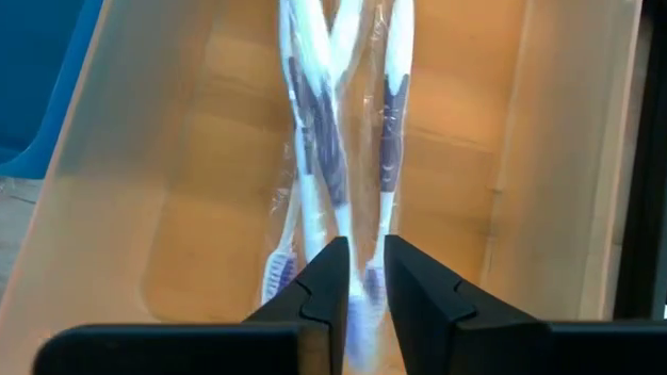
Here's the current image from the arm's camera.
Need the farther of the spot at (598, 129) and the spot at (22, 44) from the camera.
the spot at (22, 44)
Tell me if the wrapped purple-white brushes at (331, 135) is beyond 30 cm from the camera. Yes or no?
no
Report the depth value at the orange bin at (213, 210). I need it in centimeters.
about 17.3 cm
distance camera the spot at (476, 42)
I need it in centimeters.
about 19.3 cm
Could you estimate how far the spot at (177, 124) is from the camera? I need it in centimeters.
about 17.6 cm
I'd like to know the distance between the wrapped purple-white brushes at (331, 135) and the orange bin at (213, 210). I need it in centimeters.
about 7.0 cm
